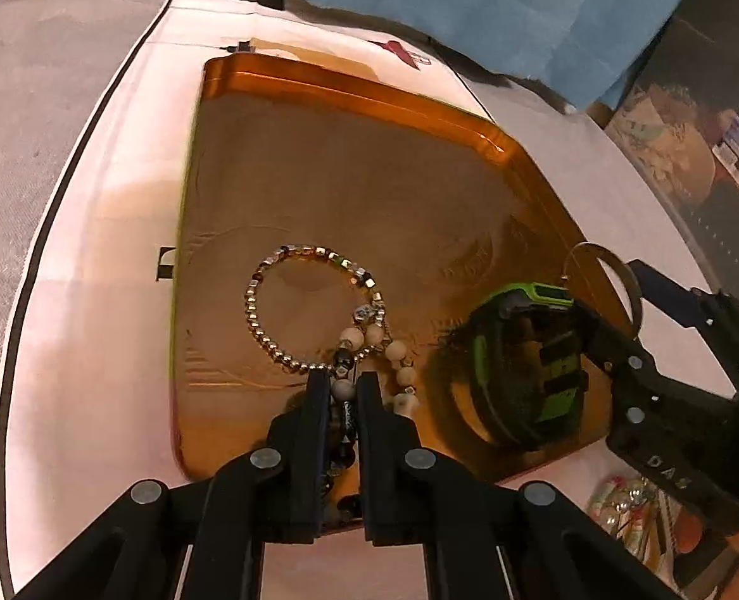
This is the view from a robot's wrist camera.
What distance separates the surface at column 446, row 239 from the camera?
a: 30.8 cm
b: 45.1 cm
c: 21.0 cm
c: 21.0 cm
Tell me the distance from the camera to the surface at column 412, row 457.
a: 7.8 cm
b: 14.3 cm
a: 7.8 cm
Between the surface at column 66, row 216 and the surface at column 652, row 86, which is at greater depth?
a: the surface at column 652, row 86
b: the surface at column 66, row 216
a: the surface at column 652, row 86
